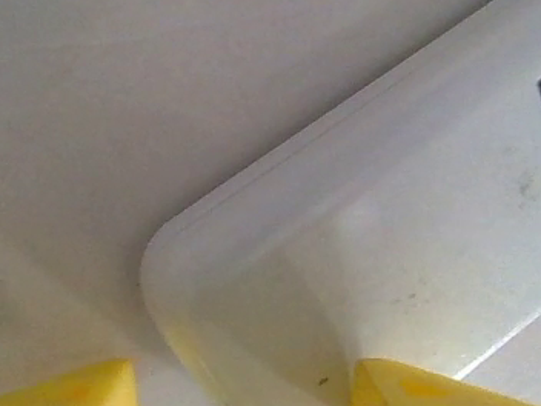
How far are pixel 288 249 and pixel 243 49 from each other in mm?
29

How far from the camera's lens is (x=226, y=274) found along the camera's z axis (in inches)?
3.29

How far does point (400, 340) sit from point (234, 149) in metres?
0.040

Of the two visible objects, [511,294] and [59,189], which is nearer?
[59,189]

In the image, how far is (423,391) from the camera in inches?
3.18

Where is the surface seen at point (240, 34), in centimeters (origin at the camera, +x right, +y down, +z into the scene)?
(-0.4, -2.4, 8.5)

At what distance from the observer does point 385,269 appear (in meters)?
0.091

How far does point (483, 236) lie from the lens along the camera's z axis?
0.318ft

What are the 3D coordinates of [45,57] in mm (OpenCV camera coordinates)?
(-29, -19, 75)

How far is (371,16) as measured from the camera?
0.307ft

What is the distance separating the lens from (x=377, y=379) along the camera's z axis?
84 mm

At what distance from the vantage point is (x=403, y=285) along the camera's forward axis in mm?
94

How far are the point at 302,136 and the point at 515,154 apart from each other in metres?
0.033

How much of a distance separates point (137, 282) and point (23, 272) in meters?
0.017

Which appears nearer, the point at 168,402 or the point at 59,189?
the point at 59,189

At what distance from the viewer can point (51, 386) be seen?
8.1cm

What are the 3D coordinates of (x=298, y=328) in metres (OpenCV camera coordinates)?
(0.004, 0.018, 0.089)

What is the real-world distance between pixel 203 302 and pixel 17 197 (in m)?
0.029

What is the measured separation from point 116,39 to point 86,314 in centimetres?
4.1

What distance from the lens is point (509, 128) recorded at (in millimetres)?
92
